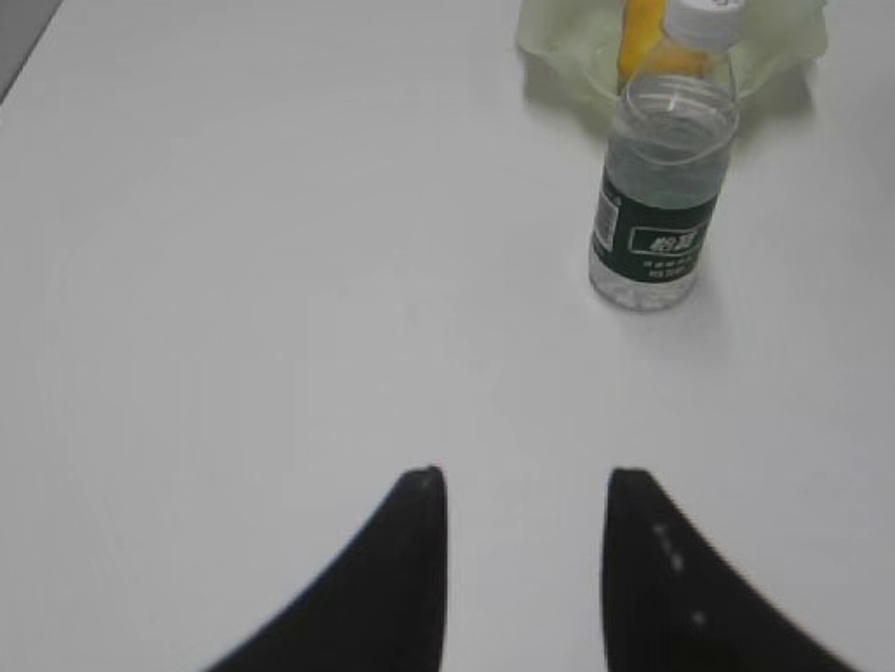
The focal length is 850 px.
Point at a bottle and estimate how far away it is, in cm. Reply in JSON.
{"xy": [676, 107], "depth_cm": 36.9}
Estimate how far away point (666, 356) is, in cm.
43.5
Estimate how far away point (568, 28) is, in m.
0.61
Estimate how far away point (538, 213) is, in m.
0.50
